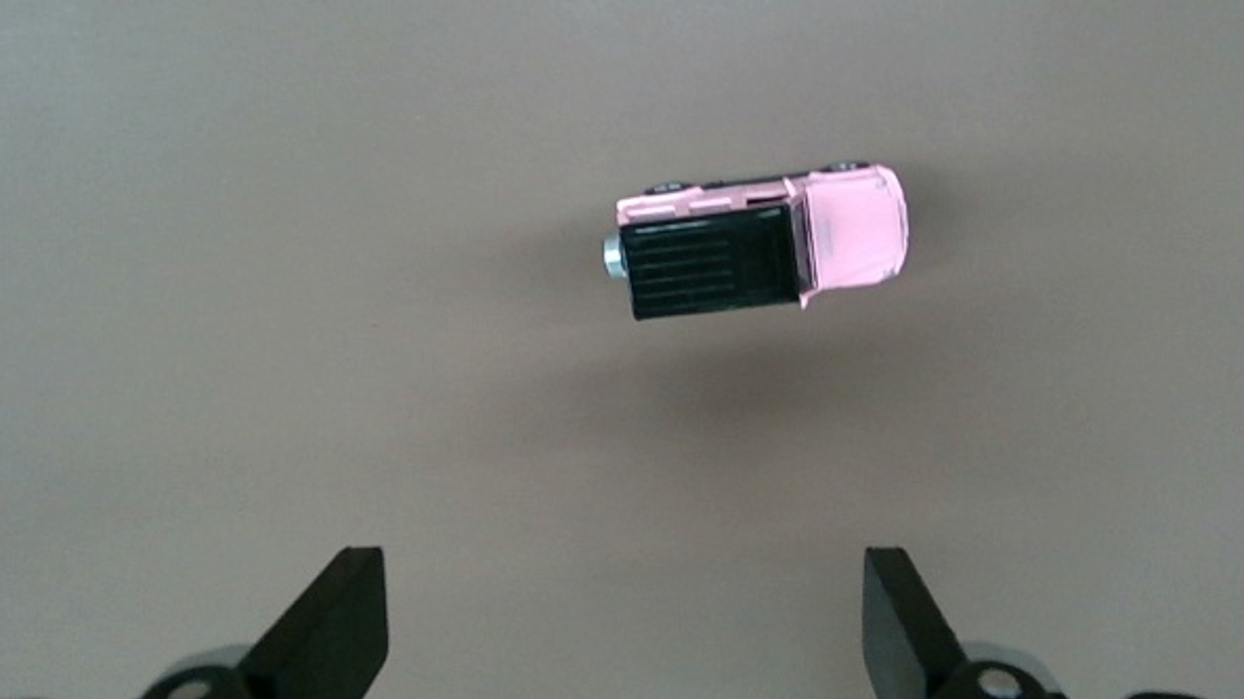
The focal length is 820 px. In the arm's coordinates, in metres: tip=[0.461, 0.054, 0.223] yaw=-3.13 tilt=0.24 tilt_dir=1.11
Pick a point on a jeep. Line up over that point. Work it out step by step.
Jeep: at (760, 246)
Going straight down, the gripper lands at: (700, 274)
Error right in the image ≈ 0.025 m
Error up in the image ≈ 0.012 m
Image right, in the arm's axes = (cos(yaw), sin(yaw)) = (cos(-3.13), sin(-3.13)) = (-1.000, -0.012)
Image up, in the arm's axes = (-sin(yaw), cos(yaw)) = (0.012, -1.000)
Move = error right * image right + error up * image up = 0.025 * (-1.000, -0.012) + 0.012 * (0.012, -1.000) = (-0.025, -0.012) m
Goal = tip + move = (0.461, 0.054) + (-0.025, -0.012) = (0.436, 0.042) m
Distance to move = sqrt((-0.025)^2 + (-0.012)^2) = 0.028 m
Lined up to begin with (within 0.02 m)? 0.028 >= 0.02, so no
